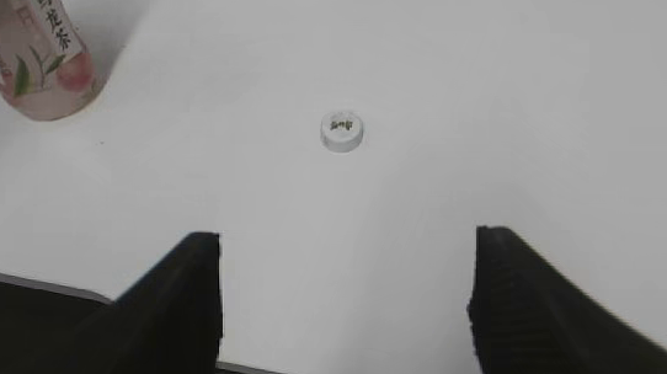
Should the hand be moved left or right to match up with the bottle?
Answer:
left
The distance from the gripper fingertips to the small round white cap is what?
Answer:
~0.299 metres
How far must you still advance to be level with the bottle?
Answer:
~0.274 metres
